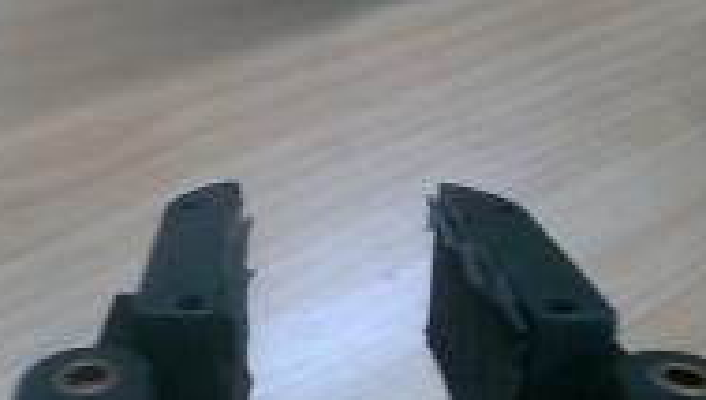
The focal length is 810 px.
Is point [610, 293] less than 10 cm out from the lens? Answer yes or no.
No

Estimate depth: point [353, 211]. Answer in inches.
I'd estimate 9.4 in.

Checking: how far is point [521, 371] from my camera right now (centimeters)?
Around 8.0 cm.

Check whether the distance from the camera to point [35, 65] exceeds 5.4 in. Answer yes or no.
Yes

